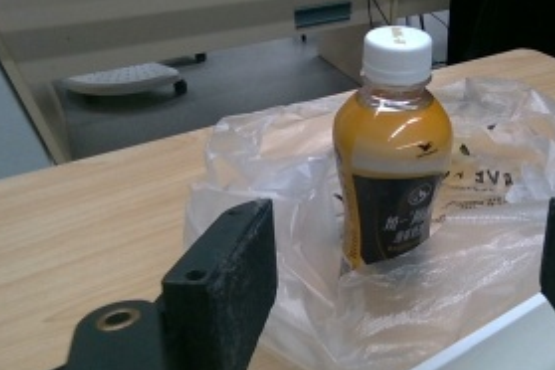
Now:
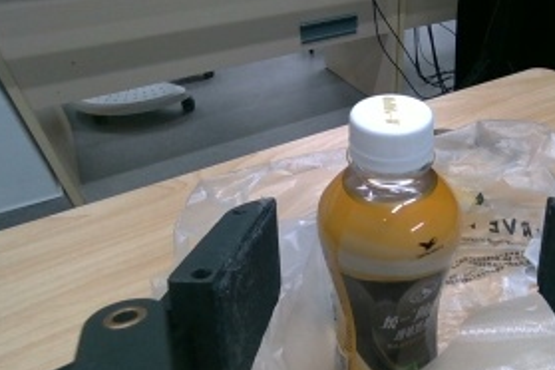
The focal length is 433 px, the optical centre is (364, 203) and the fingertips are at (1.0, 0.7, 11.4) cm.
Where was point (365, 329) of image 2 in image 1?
[369, 229]
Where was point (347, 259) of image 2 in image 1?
[358, 160]
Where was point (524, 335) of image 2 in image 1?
[503, 221]
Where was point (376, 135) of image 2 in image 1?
[387, 50]
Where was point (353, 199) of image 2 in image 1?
[364, 109]
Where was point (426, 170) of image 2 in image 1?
[425, 88]
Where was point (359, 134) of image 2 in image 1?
[371, 51]
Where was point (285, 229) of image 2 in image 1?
[296, 163]
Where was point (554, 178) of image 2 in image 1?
[533, 133]
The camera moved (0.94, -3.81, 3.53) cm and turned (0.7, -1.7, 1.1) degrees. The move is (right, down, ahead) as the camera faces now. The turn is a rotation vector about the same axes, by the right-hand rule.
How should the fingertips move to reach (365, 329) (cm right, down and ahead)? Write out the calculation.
In image 1: (369, 229)
Lens distortion: small
With the camera's turn undone = (369, 229) rotated by (-0.7, 1.7, -1.1) degrees = (382, 234)
Disparity in y = 234 − 329 = -95 px
Pixels from centre = 234 − 203 = 31 px
Depth = (focal length × move down − pixels from centre × move ahead) / disparity = (433 × (-3.81) − 31 × 3.53) / (-95) = (-1649.73 − 109.43) / (-95) = -1759.16 / (-95) = 18.5 cm
Right of the camera = (x − centre x) × depth / focal length = (365 − 364) × 18.5 / 433 = 0.0 cm
Down from the camera = (y − centre y) × depth / focal length = (329 − 203) × 18.5 / 433 = 5.4 cm
Offset = (right, down, depth) − fingertips = (0.0, 5.4, 18.5) − (1.0, 0.7, 11.4) = (-1.0, 4.7, 7.1) cm
Between the fingers? no
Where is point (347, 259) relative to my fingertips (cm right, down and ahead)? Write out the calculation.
In image 1: (358, 160)
Lens distortion: small
With the camera's turn undone = (358, 160) rotated by (-0.7, 1.7, -1.1) degrees = (370, 165)
Disparity in y = 165 − 259 = -94 px
Pixels from centre = 165 − 203 = -38 px
Depth = (focal length × move down − pixels from centre × move ahead) / disparity = (433 × (-3.81) − (-38) × 3.53) / (-94) = (-1649.73 − (-134.14)) / (-94) = -1515.59 / (-94) = 16.1 cm
Right of the camera = (x − centre x) × depth / focal length = (347 − 364) × 16.1 / 433 = -0.6 cm
Down from the camera = (y − centre y) × depth / focal length = (259 − 203) × 16.1 / 433 = 2.1 cm
Offset = (right, down, depth) − fingertips = (-0.6, 2.1, 16.1) − (1.0, 0.7, 11.4) = (-1.6, 1.4, 4.7) cm
Between the fingers? no
